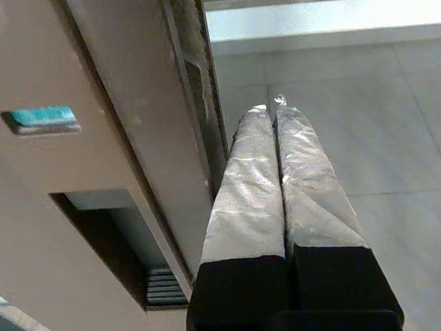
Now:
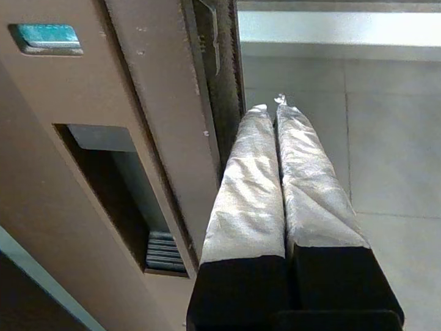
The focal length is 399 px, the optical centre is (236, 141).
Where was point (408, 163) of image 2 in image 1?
[329, 146]
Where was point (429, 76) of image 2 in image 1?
[344, 59]
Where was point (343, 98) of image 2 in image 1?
[265, 91]
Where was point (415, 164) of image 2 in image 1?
[336, 146]
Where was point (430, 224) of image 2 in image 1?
[352, 202]
